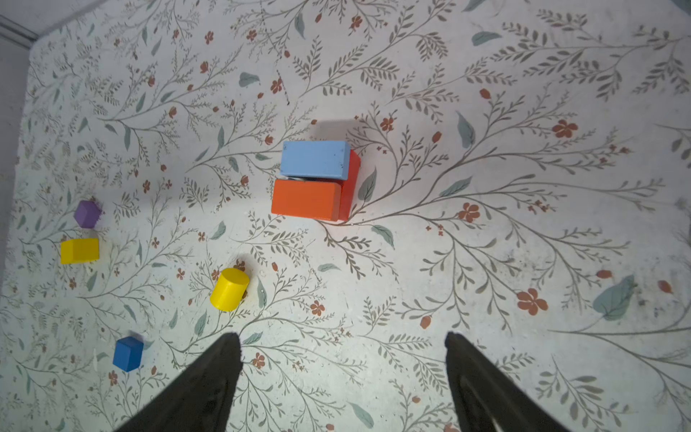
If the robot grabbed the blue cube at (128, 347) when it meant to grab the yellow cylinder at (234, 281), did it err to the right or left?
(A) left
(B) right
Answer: A
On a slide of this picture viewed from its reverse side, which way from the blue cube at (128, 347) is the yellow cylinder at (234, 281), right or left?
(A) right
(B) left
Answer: B
